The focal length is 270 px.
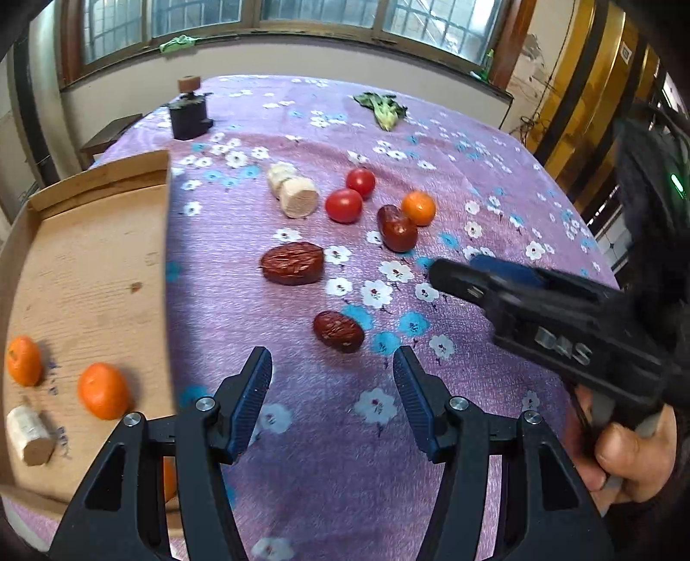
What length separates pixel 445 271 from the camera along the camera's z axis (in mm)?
135

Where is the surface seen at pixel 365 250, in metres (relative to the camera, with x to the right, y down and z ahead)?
(0.027, -0.026, 0.213)

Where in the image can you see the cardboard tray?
[86,268]

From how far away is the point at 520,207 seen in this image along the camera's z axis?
1.046ft

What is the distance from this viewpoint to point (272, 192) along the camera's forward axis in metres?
0.228

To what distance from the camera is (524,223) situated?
0.963 feet

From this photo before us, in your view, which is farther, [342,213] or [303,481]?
[342,213]

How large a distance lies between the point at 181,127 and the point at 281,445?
38.1 cm

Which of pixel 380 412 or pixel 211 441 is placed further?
pixel 380 412

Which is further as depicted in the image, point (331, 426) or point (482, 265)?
point (482, 265)

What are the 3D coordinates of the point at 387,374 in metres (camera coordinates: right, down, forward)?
(0.034, 0.057, 0.157)

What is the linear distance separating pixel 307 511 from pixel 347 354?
9.9 cm

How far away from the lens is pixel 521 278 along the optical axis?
13.8 centimetres

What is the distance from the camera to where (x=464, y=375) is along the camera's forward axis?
0.162 m

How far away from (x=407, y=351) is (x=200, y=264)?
0.156 meters

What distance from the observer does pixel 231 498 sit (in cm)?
9.9

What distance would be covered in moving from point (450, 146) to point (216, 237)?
407 millimetres

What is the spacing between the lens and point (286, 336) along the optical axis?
0.161m
